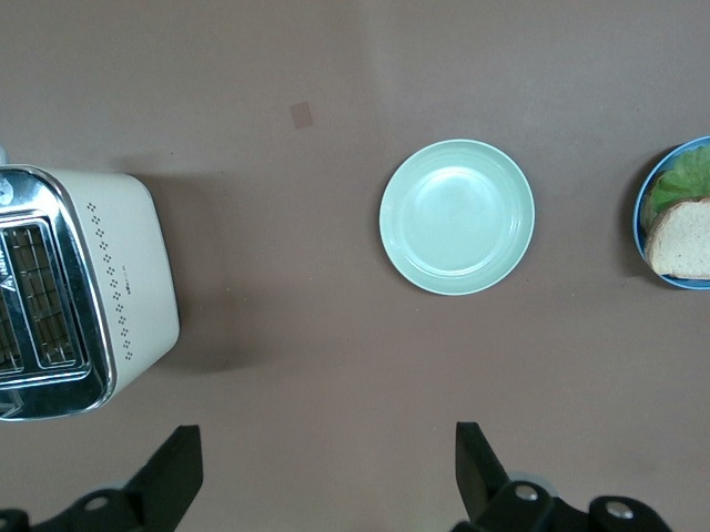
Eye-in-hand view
Say which is nearer to the lens: point (x=671, y=471) or point (x=456, y=126).
Point (x=456, y=126) sits closer.

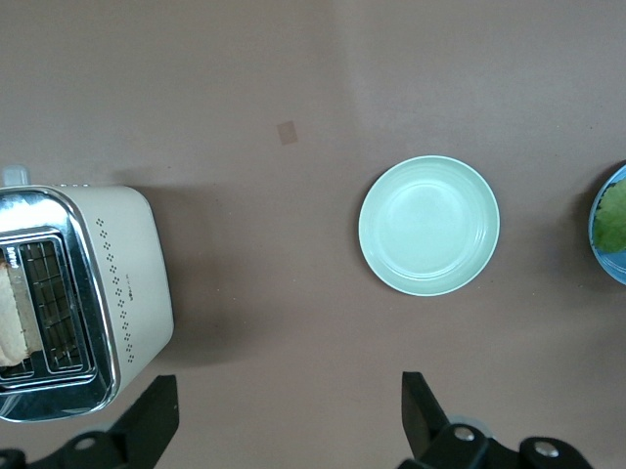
Say which is nearer to the lens: point (x=122, y=323) or point (x=364, y=175).
Point (x=122, y=323) sits closer.

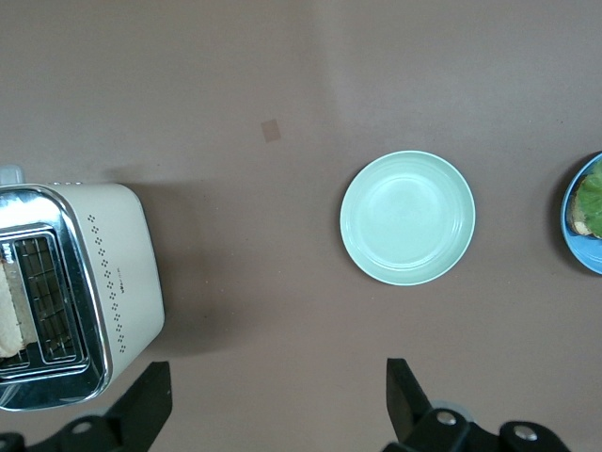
Say which is nearer to the lens: point (x=25, y=316) or point (x=17, y=55).
Point (x=25, y=316) sits closer.

